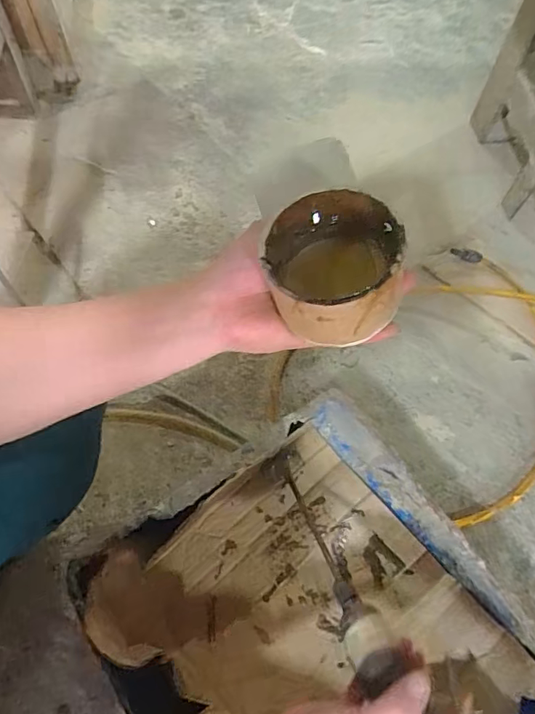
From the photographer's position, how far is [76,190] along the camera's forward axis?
0.880 meters

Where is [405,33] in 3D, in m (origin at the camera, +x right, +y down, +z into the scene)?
(0.319, -0.747, 1.139)

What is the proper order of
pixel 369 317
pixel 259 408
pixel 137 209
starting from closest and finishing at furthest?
pixel 369 317 < pixel 259 408 < pixel 137 209

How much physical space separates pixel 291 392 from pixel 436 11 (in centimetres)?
105.5

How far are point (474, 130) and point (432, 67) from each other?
8.23 inches

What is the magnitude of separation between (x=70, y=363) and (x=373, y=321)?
0.187 meters

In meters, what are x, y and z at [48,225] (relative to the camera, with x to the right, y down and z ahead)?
(-0.375, -0.225, 0.843)

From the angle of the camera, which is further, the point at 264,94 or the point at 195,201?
the point at 264,94

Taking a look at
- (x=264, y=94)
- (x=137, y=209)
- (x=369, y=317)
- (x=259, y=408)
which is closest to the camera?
(x=369, y=317)

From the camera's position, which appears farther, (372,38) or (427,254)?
(372,38)

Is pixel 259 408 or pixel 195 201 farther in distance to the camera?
pixel 195 201

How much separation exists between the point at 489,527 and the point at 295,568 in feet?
0.874

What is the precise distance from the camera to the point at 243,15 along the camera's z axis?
3.747 feet

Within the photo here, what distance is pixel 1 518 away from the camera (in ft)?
1.180

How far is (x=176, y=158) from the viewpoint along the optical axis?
92.1 cm

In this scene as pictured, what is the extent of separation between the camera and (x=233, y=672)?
1.832 feet

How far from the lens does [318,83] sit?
3.394ft

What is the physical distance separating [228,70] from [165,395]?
74.5 cm

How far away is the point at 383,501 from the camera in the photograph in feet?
2.040

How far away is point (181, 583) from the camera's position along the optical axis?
1.973 feet

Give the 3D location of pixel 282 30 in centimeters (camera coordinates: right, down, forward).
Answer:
(3.4, -74.3, 111.9)

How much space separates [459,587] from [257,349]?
41.9 cm

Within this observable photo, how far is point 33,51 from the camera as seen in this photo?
88.2 centimetres
